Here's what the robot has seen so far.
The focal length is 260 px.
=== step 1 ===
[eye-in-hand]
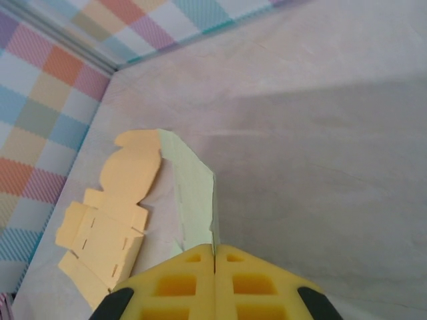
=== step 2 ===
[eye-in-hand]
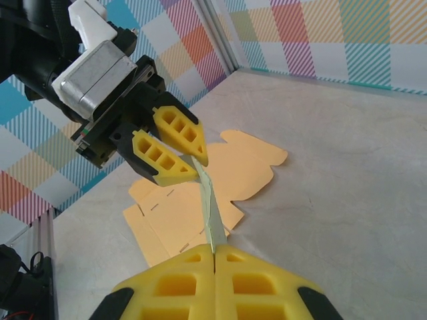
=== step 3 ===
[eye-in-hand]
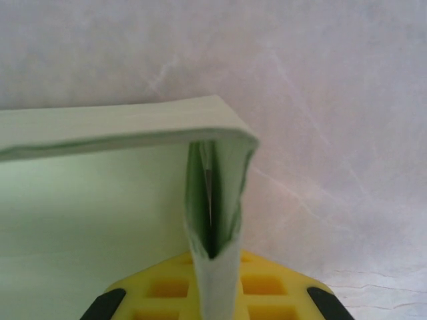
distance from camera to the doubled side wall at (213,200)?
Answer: About 0.072 metres.
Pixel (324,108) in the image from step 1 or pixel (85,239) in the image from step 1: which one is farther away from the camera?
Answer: Pixel (85,239) in the image from step 1.
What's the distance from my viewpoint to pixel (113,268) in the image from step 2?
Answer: About 0.490 metres.
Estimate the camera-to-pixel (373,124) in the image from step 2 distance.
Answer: About 0.444 metres.
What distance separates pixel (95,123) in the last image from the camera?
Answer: About 0.054 metres.
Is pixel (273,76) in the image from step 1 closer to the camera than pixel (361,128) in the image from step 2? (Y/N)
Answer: Y.
